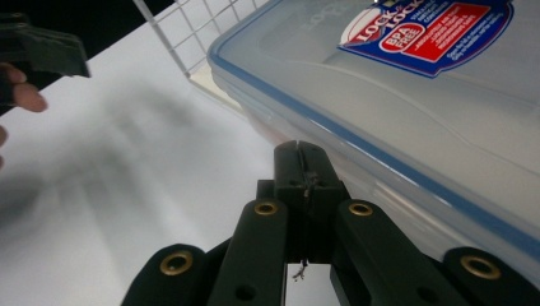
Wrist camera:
(1) Which has more distance from the camera: pixel [15, 72] or pixel [77, 154]?
Solution: Pixel [77, 154]
(2) Distance between pixel [77, 154] and pixel [152, 123] please
Round it.
Solution: 8 centimetres
(3) I'm trying to figure out if pixel [120, 144] or pixel [61, 116] is closer to the camera. Which?
Solution: Pixel [120, 144]
(4) Is pixel [119, 139] at less than 50 centimetres from the camera?
Solution: Yes
